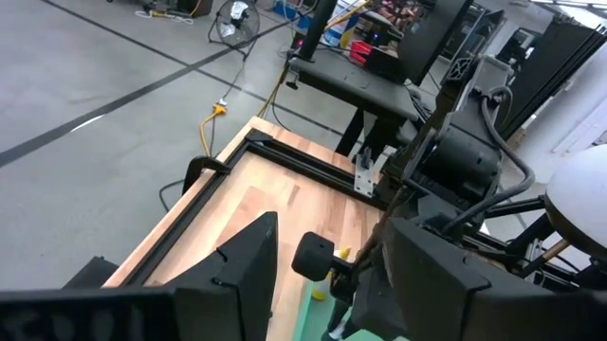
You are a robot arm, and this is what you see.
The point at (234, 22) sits 3.6 m from the camera.
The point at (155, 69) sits 2.7 m from the camera.
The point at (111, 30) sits 2.9 m from the camera.
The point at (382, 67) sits 1.2 m from the camera.
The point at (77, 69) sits 2.2 m from the camera.
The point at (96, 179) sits 1.6 m from the camera.
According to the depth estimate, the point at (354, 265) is 0.3 m from the camera.
